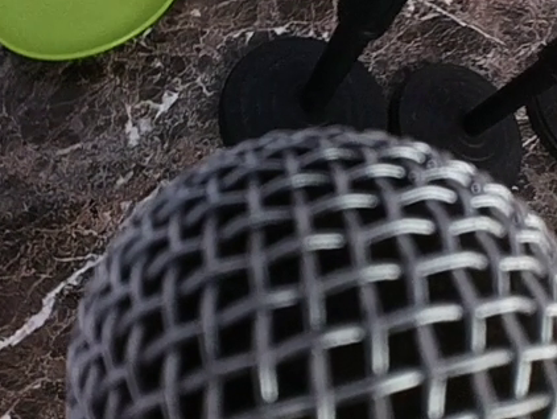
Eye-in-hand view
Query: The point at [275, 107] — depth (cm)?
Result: ~26.7cm
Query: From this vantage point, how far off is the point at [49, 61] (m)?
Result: ~0.267m
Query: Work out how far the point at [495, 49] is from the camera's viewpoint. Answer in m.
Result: ~0.338m
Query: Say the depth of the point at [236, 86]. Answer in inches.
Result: ~10.6in
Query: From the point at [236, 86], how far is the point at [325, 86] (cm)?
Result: ~6.1cm
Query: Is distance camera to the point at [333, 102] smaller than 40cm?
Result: yes
